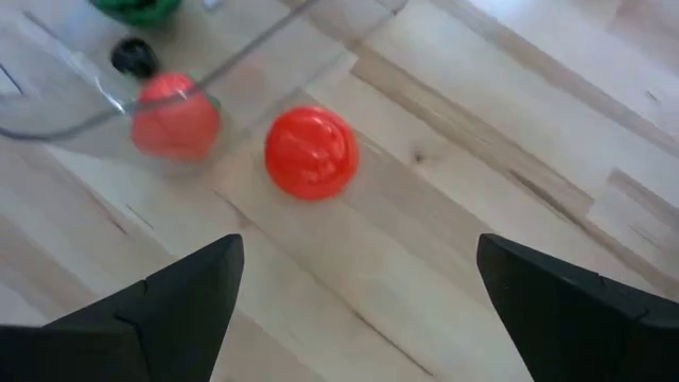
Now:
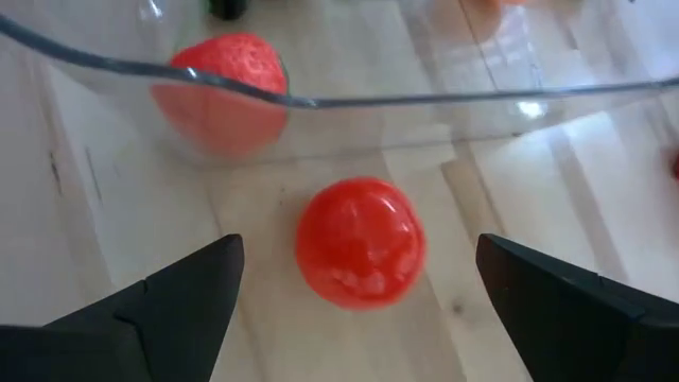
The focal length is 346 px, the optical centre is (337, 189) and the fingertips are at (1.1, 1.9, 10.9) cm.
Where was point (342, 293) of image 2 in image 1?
[317, 187]
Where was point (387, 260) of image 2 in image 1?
[327, 152]
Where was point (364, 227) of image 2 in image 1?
[302, 142]
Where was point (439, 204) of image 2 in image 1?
[365, 98]
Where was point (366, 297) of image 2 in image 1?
[330, 179]
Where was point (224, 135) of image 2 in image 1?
[188, 142]
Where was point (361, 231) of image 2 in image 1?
[301, 145]
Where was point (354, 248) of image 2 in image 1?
[302, 157]
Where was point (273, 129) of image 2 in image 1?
[213, 120]
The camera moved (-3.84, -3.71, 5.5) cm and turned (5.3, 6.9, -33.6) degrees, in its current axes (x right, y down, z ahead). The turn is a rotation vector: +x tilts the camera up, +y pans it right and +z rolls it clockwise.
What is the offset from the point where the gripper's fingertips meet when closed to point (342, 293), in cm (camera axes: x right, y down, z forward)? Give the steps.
Match in image 1: (317, 187)
Lens distortion: small
With the camera's turn undone = (317, 187) rotated by (-5.3, -6.9, 33.6) degrees = (272, 195)
Shift in y = 195 - 293 = -98 px
Pixels from centre = 195 - 189 = 6 px
Depth = (focal length * move down - pixels from centre * move ahead) / shift = (346 * (-3.71) - 6 * 5.5) / (-98) = (-1283.66 - 33) / (-98) = -1316.66 / (-98) = 13.4 cm
Right of the camera = (x - centre x) * depth / focal length = (342 - 337) * 13.4 / 346 = 0.2 cm
Down from the camera = (y - centre y) * depth / focal length = (293 - 189) * 13.4 / 346 = 4.0 cm
From the fingertips = (right, down, depth) - fingertips = (0.2, 4.0, 13.4) - (1.1, 1.9, 10.9) = (-0.9, 2.1, 2.5) cm
Would closing now pinch that exact spot? no
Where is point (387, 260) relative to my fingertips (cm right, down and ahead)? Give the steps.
Match in image 1: (327, 152)
Lens distortion: small
With the camera's turn undone = (327, 152) rotated by (-5.3, -6.9, 33.6) degrees = (301, 171)
Shift in y = 171 - 260 = -89 px
Pixels from centre = 171 - 189 = -18 px
Depth = (focal length * move down - pixels from centre * move ahead) / shift = (346 * (-3.71) - (-18) * 5.5) / (-89) = (-1283.66 - (-99)) / (-89) = -1184.66 / (-89) = 13.3 cm
Right of the camera = (x - centre x) * depth / focal length = (387 - 337) * 13.3 / 346 = 1.9 cm
Down from the camera = (y - centre y) * depth / focal length = (260 - 189) * 13.3 / 346 = 2.7 cm
From the fingertips = (right, down, depth) - fingertips = (1.9, 2.7, 13.3) - (1.1, 1.9, 10.9) = (0.8, 0.8, 2.4) cm
Would closing now pinch that exact spot? no
